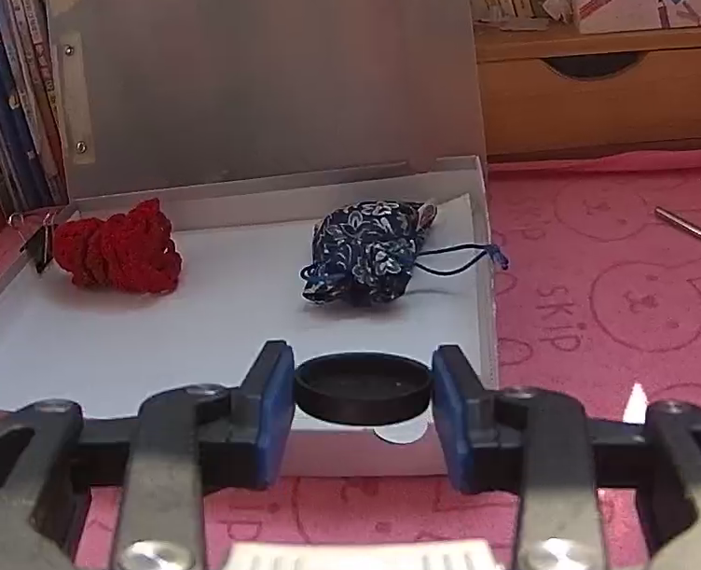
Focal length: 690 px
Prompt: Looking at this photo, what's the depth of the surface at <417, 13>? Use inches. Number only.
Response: 16.5

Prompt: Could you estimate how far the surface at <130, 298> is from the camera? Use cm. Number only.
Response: 42.2

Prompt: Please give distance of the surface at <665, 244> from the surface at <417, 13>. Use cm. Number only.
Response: 21.2

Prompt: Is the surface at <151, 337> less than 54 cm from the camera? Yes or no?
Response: yes

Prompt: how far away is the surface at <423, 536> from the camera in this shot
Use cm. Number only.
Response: 25.2

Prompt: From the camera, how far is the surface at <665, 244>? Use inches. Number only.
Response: 14.8

